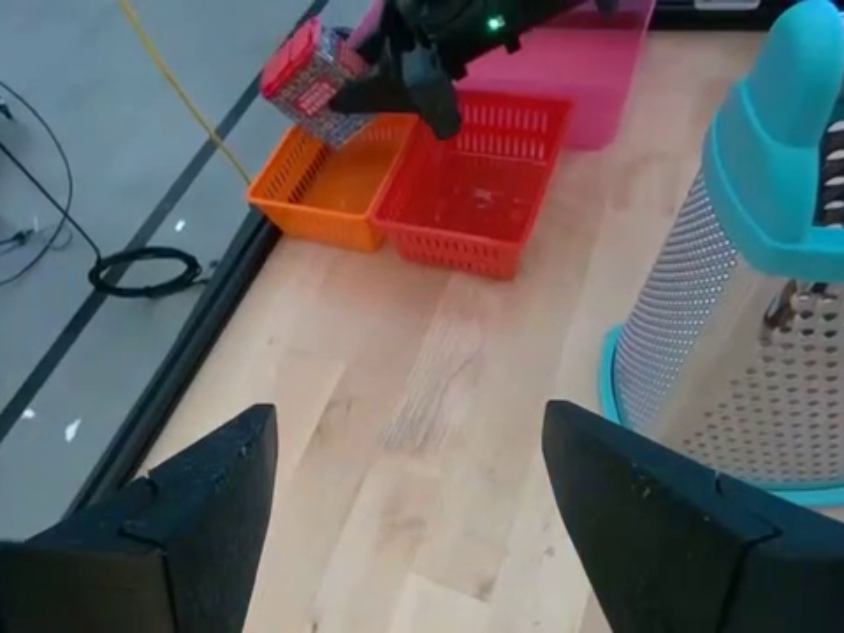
To reach the orange tray near x=317, y=192, the hand has to go left.
For the TCP to aim directly at the red lid, the required in-plane correction is 63mm left and 92mm up.
